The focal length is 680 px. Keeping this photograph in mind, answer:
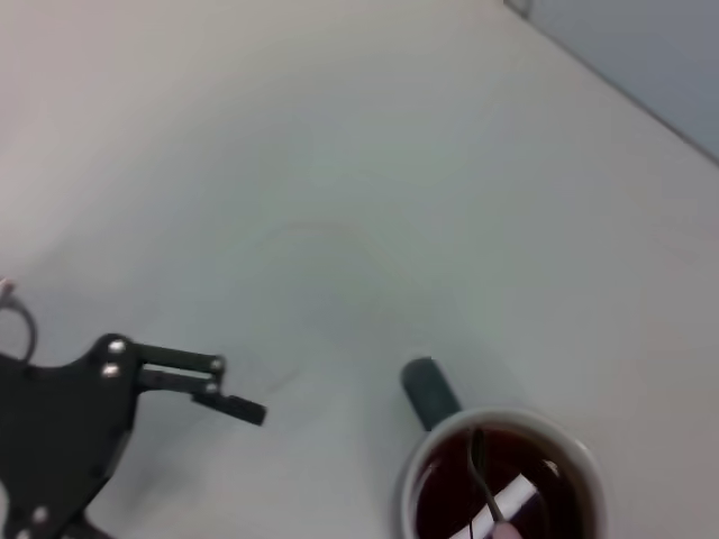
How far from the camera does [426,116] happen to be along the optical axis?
1.416ft

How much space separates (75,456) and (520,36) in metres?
0.360

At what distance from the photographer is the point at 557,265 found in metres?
0.385

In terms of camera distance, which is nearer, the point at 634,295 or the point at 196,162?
the point at 634,295

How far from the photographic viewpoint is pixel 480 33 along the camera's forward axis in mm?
453

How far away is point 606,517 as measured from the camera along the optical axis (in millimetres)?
327

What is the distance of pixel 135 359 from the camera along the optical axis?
0.266m

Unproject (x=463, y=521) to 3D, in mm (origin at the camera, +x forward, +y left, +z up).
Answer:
(326, -46, -119)

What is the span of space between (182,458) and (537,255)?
0.734ft

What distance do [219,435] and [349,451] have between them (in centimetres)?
7.0

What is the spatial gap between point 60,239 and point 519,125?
0.291 m

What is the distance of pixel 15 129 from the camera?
455mm

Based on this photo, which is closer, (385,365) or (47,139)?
(385,365)

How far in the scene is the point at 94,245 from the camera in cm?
41.5

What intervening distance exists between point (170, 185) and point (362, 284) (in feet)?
0.460

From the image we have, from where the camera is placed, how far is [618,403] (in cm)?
35.2

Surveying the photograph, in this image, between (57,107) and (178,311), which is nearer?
(178,311)

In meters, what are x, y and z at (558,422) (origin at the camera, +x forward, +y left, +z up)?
(0.351, -0.098, -0.078)

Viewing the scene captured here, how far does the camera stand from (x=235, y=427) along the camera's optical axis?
364mm

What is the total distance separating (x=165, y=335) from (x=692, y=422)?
284 mm

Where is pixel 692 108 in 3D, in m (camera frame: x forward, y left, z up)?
(0.381, -0.180, 0.090)
